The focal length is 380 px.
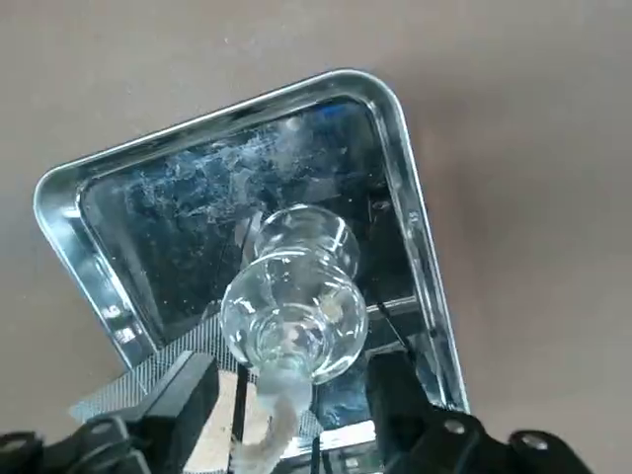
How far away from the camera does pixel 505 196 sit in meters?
0.214

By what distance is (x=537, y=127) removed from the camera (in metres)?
0.200

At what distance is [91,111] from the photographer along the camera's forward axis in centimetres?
20.7

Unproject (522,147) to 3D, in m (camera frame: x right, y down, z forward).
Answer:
(0.110, -0.050, 0.204)

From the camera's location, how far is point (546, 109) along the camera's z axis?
0.197m

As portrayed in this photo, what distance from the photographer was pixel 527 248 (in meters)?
0.225

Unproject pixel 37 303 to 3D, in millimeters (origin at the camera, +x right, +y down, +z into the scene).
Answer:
(-190, 42, 255)

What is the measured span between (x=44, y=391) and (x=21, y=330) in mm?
54

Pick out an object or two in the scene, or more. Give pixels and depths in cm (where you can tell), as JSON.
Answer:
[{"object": "shiny steel tray", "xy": [407, 212], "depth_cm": 21.5}, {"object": "small clear glass burner", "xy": [292, 308]}, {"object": "grey mesh", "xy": [168, 354]}]

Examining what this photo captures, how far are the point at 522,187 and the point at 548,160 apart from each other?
0.019 metres

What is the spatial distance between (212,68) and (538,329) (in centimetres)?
25.0

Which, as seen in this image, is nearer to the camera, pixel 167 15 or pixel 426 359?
pixel 167 15

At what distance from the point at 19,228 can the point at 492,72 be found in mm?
288

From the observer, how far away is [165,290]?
0.807ft

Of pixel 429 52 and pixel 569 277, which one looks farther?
pixel 569 277

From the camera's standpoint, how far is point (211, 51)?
19.4 centimetres

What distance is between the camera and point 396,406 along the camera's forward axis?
0.336 ft

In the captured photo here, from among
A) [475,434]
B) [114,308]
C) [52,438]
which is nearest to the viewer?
[475,434]
